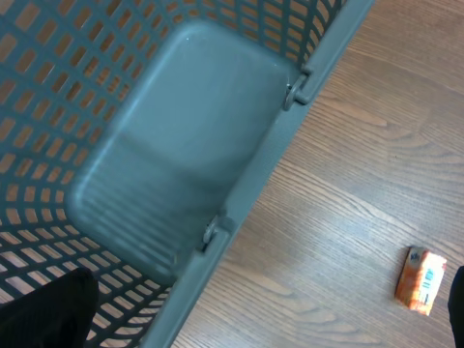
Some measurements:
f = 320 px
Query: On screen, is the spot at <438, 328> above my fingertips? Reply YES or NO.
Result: NO
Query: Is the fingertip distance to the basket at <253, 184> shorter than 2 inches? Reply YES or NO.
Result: NO
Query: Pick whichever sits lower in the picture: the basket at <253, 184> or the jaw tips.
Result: the jaw tips
